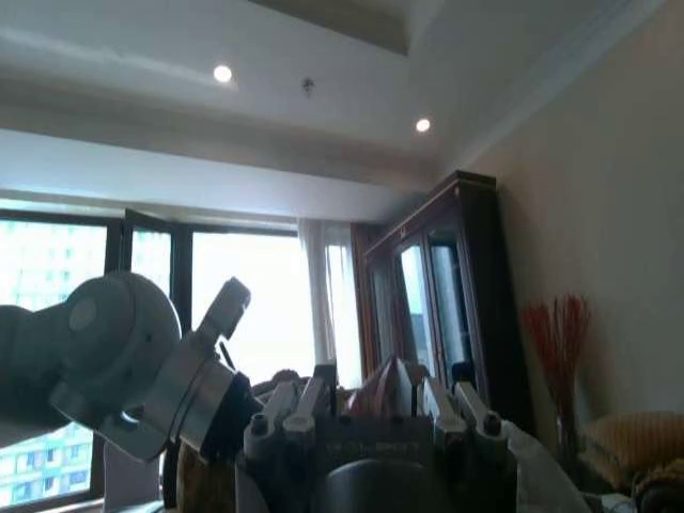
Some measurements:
> camera to point (4, 179) distance pls
I need it in cm. Tell me briefly.
253 cm from the camera.
> How far is point (4, 179) from point (285, 60) in cm? Answer in a sentence.
I'd say 220 cm.
> Quick one: point (422, 341) or point (285, 60), which is farther out from the camera? Answer in a sentence.
Point (422, 341) is farther.
> What's the camera's distance to point (164, 159) in cm? Tell me briefly.
250 cm or so.
> Tell me the distance from the camera to point (570, 47). I need it in cm. Tell me briefly.
224 cm from the camera.
> How far is point (559, 284) away from point (570, 47) in cm? Tell me briefly.
Roughly 115 cm in a straight line.
